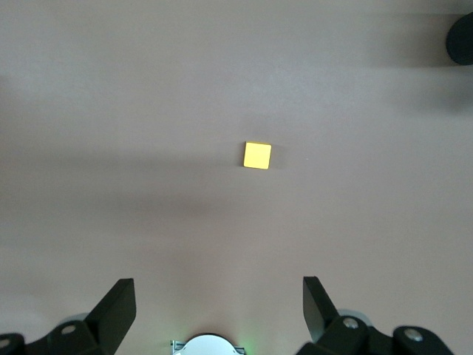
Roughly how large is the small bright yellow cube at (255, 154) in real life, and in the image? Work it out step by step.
Actual size ≈ 5.3 cm
Endpoints: (244, 153), (270, 156)
Size in the image = sqrt((270 - 244)^2 + (156 - 153)^2) = 26 px
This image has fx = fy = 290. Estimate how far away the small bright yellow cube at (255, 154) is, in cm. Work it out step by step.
Distance = focal length * actual size / size in the image = 290 * 5.3 / 26 = 59.1 cm
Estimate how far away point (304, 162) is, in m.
0.624
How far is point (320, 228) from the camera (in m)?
0.654
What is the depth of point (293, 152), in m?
0.619
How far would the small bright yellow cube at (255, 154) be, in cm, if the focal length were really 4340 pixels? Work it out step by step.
Distance = focal length * actual size / size in the image = 4340 * 5.3 / 26 = 884.7 cm
